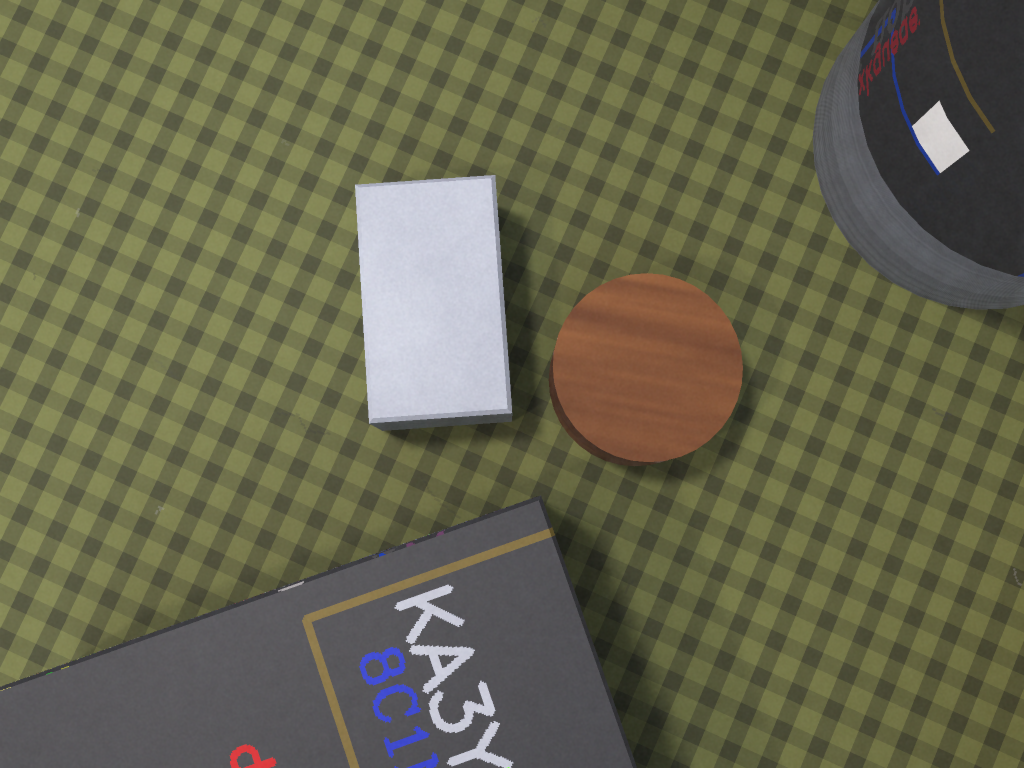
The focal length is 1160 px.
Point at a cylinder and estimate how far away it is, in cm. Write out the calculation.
Position in the image: (645, 370)
Endpoints: (550, 395), (738, 341)
Size in pixels = √((738 - 550)² + (395 - 341)²) = 196 px
Real size ≈ 4.6 cm
Distance from the camera = focal length · real size / size in pixels = 1160 · 4.6 / 196 = 27.2 cm
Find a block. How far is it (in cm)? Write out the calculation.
Position in the image: (433, 303)
Endpoints: (423, 180), (441, 426)
Size in pixels = √((441 - 423)² + (426 - 180)²) = 247 px
Real size ≈ 5.8 cm
Distance from the camera = focal length · real size / size in pixels = 1160 · 5.8 / 247 = 27.2 cm
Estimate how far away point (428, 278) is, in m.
0.271
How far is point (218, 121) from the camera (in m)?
0.306
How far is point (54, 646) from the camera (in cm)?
29.2
